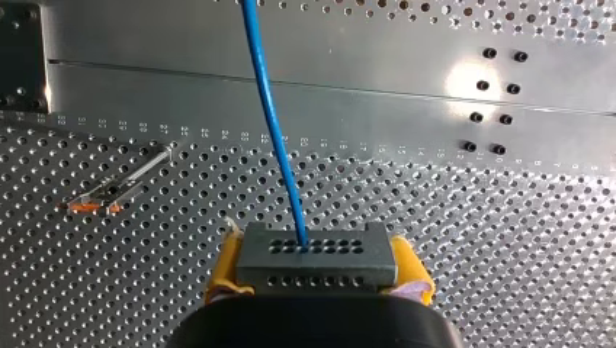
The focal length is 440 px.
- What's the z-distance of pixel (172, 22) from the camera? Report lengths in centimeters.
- The z-distance from the camera to pixel (172, 22) is 40.6 centimetres.
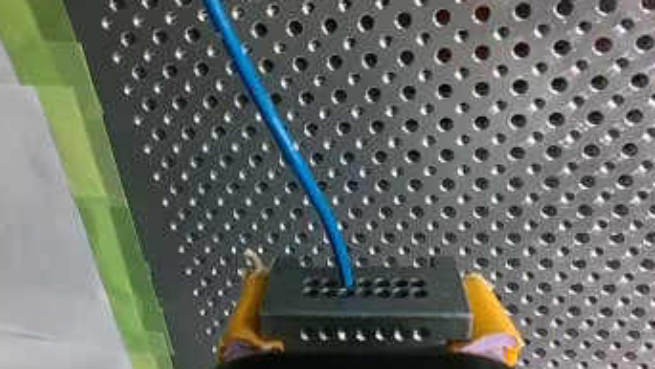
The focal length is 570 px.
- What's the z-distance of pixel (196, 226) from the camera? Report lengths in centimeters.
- The z-distance from the camera to pixel (196, 226) is 40.9 centimetres.
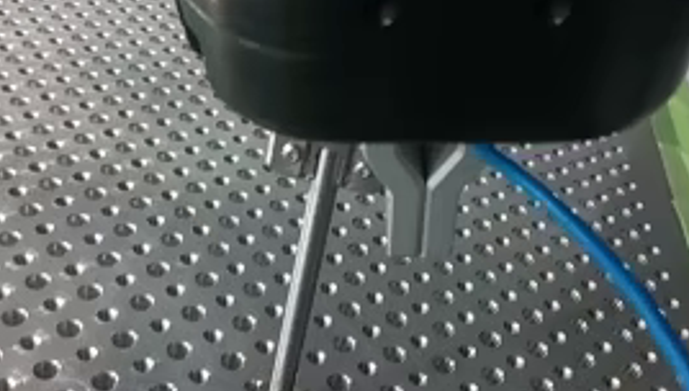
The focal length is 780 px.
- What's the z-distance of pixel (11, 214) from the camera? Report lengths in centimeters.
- The z-distance from the camera to pixel (11, 214) is 33.0 centimetres.
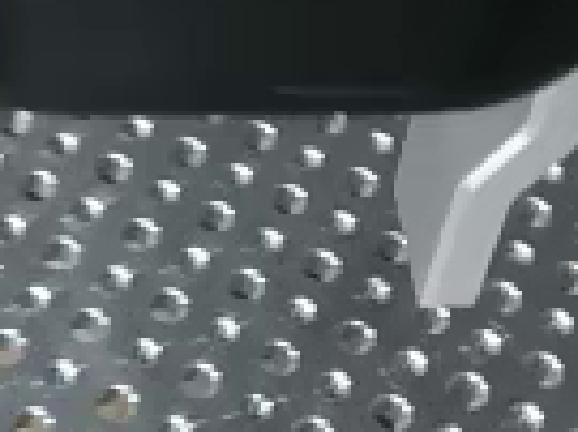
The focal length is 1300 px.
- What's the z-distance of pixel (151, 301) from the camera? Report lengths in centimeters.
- The z-distance from the camera to pixel (151, 301) is 30.4 centimetres.
